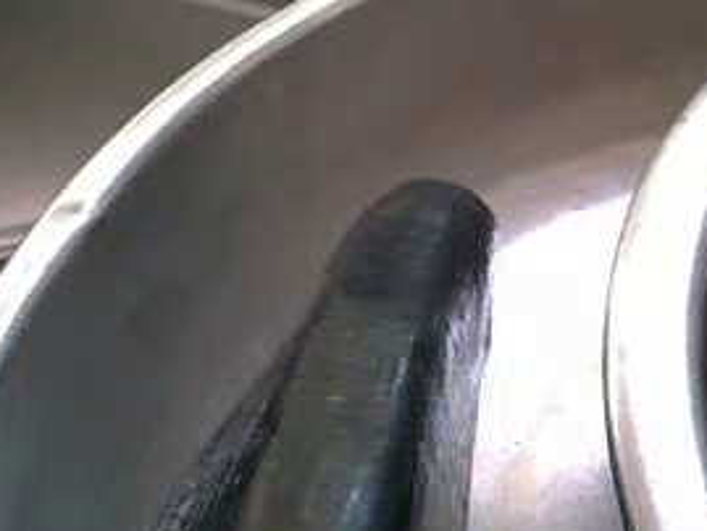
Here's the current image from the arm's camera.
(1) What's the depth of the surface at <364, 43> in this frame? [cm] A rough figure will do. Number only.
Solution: 15
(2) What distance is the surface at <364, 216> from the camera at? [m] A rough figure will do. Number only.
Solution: 0.10
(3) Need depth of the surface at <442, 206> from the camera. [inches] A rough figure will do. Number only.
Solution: 4
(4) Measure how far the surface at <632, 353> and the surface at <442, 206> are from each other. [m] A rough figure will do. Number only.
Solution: 0.03
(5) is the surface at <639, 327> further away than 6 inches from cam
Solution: no
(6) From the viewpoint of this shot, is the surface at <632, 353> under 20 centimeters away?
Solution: yes
